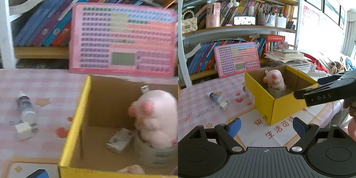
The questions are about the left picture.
Prompt: Determine whether the small bottle at [25, 107] or the grey roll at [155, 156] is closer to the camera.
Response: grey roll

Prompt: Ignore everything else; how wide is the small packet at [119, 141]? (in centimeters) Just the number.
Response: 3.7

